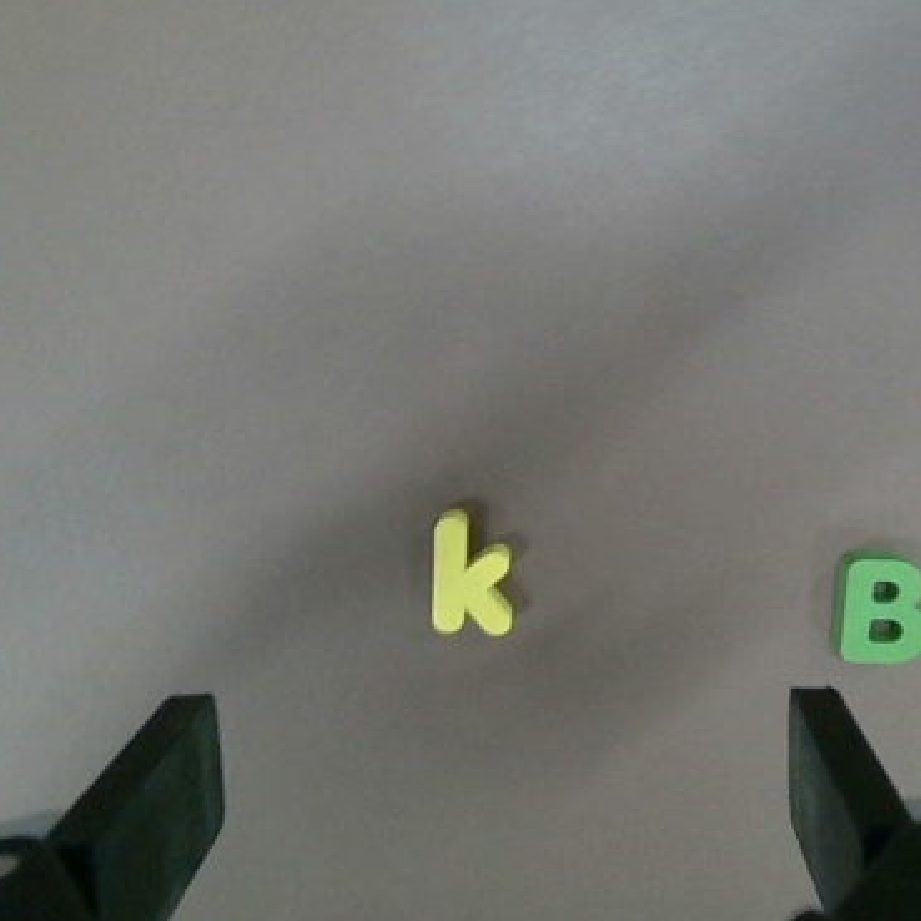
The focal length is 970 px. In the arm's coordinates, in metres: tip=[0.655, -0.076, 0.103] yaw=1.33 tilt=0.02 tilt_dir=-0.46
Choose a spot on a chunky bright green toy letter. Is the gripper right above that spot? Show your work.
Chunky bright green toy letter: pixel (882, 630)
Spot straight below the gripper: (528, 513)
Error right in the image ≈ 0.101 m
Error up in the image ≈ -0.036 m
Image right, in the arm's axes = (cos(yaw), sin(yaw)) = (cos(1.33), sin(1.33)) = (0.238, 0.971)
Image up, in the arm's axes = (-sin(yaw), cos(yaw)) = (-0.971, 0.238)
Move = error right × image right + error up × image up = 0.101 × (0.238, 0.971) + (-0.036) × (-0.971, 0.238) = (0.059, 0.090) m
Target = tip + move = (0.655, -0.076) + (0.059, 0.090) = (0.714, 0.014) m
Length of the move = √(0.059² + 0.090²) = 0.108 m
Lined up (within 0.02 m)? 0.108 ≥ 0.02, so no
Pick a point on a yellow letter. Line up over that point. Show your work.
Yellow letter: pixel (467, 580)
Spot straight below the gripper: (528, 513)
Error right in the image ≈ -0.017 m
Error up in the image ≈ -0.016 m
Image right, in the arm's axes = (cos(yaw), sin(yaw)) = (cos(1.33), sin(1.33)) = (0.238, 0.971)
Image up, in the arm's axes = (-sin(yaw), cos(yaw)) = (-0.971, 0.238)
Move = error right × image right + error up × image up = -0.017 × (0.238, 0.971) + (-0.016) × (-0.971, 0.238) = (0.011, -0.020) m
Target = tip + move = (0.655, -0.076) + (0.011, -0.020) = (0.666, -0.096) m
Length of the move = √(0.011² + (-0.020)²) = 0.023 m
Lined up to begin with (within 0.02 m)? 0.023 ≥ 0.02, so no
